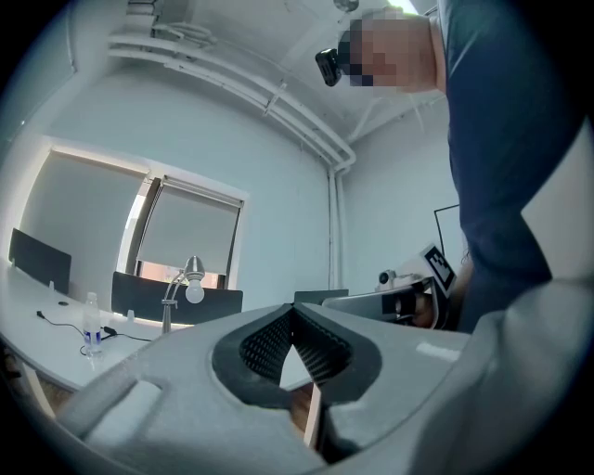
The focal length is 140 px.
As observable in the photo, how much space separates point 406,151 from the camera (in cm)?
143.7

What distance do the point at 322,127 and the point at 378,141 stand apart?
1048 millimetres

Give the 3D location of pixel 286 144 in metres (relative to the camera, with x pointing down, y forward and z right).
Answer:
(-1.196, 1.626, -0.123)

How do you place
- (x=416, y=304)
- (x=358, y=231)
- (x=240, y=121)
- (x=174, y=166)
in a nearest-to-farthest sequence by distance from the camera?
(x=416, y=304)
(x=174, y=166)
(x=240, y=121)
(x=358, y=231)

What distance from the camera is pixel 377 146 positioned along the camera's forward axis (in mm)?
1798

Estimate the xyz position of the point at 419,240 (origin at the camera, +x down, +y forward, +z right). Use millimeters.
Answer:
(50, 1206, 1309)

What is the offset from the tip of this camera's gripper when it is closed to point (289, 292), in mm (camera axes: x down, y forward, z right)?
(467, 1119, -69)

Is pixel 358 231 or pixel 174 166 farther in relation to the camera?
pixel 358 231

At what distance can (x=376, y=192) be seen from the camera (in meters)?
1.70

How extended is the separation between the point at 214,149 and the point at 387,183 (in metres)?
2.02

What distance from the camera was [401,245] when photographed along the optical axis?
4.394ft

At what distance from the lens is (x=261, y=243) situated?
1.15 metres

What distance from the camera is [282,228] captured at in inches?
52.11

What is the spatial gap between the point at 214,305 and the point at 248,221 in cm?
67.7

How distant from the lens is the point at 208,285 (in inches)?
43.16

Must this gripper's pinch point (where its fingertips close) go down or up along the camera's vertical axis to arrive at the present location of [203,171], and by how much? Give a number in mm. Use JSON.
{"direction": "up", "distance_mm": 571}

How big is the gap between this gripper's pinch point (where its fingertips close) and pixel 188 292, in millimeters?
364

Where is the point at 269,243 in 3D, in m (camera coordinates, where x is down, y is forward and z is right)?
(0.065, 1.204, -0.228)

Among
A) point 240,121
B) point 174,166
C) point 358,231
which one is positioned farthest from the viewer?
point 358,231

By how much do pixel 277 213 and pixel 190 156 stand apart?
908 mm

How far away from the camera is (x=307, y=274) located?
4.635 ft

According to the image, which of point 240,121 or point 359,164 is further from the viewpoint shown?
point 359,164

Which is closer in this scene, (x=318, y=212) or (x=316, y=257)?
(x=316, y=257)

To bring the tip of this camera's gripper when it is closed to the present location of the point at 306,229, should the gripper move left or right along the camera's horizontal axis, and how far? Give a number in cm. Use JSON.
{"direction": "right", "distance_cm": 11.2}

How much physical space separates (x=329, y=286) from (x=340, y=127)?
2601 millimetres

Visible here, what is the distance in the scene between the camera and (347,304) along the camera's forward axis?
0.13 meters

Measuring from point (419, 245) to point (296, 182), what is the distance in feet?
5.04
